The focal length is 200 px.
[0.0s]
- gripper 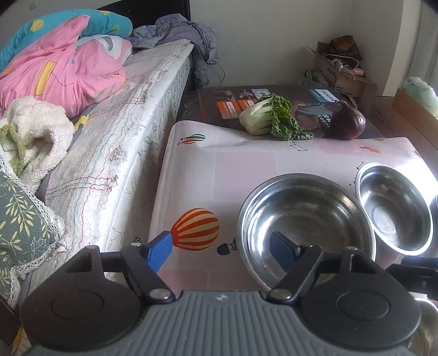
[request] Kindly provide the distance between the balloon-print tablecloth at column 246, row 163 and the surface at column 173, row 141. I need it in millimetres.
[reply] 172 mm
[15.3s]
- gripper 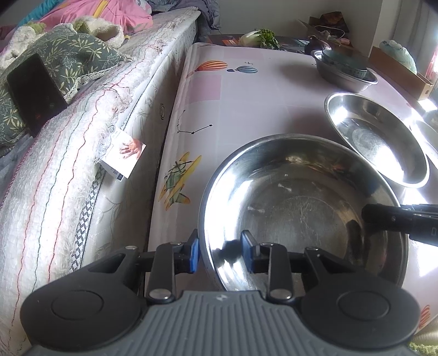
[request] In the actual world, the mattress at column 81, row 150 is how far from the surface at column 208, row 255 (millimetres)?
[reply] 152 mm
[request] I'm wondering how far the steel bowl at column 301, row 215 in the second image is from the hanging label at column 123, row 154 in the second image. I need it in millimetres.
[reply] 215 mm
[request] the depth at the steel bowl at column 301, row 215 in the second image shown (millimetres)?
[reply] 180 mm
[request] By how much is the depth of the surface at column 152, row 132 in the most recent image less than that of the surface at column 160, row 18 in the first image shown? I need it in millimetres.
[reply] 619 mm
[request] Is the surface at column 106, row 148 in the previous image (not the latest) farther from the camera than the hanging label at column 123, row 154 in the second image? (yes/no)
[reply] Yes
